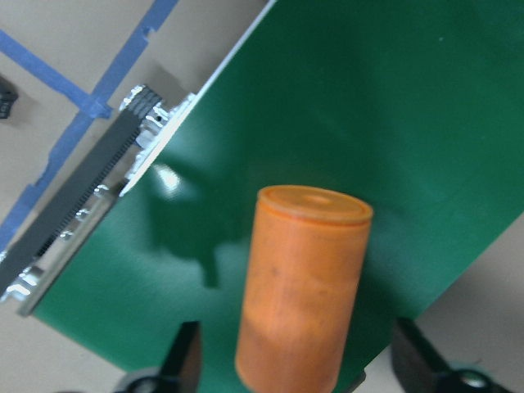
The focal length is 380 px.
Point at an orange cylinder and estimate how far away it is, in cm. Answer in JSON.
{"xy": [303, 287], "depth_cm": 14.4}
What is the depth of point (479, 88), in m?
0.162
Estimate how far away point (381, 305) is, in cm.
18.6
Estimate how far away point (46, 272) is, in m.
0.174
